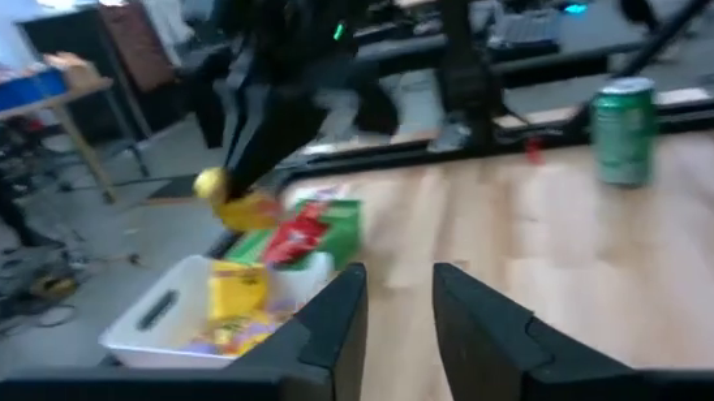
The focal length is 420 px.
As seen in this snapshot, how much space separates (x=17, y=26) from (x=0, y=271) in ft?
8.349

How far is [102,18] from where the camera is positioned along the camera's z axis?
471.8 centimetres

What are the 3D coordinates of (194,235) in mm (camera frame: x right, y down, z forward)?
(-1137, 243, 2962)

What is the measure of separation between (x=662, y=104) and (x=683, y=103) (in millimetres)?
27

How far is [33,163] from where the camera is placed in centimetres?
401.0

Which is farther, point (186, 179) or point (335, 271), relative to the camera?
point (186, 179)

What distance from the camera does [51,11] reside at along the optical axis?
4.538 meters

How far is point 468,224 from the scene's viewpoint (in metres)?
0.546

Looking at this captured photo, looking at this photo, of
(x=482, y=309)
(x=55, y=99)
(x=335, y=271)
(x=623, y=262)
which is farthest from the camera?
(x=55, y=99)

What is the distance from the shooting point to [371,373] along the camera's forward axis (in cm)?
37.6

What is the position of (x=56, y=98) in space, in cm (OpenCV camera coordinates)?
(-243.8, -83.0, 343.3)

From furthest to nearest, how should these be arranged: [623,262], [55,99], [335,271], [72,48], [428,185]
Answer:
1. [72,48]
2. [55,99]
3. [428,185]
4. [335,271]
5. [623,262]

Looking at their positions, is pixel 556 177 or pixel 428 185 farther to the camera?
pixel 428 185

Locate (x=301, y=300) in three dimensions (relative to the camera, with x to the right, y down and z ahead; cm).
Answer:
(-6.0, 10.8, 45.7)

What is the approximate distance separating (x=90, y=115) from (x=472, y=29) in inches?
196.14

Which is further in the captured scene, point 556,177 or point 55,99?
point 55,99

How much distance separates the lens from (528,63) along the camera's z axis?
3.082 feet

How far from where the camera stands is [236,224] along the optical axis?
0.301 meters

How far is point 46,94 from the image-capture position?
3398mm

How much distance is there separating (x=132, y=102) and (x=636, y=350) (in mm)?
5663

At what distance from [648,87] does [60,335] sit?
9.093ft

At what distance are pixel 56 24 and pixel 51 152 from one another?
134.8 centimetres

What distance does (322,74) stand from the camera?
0.267 m
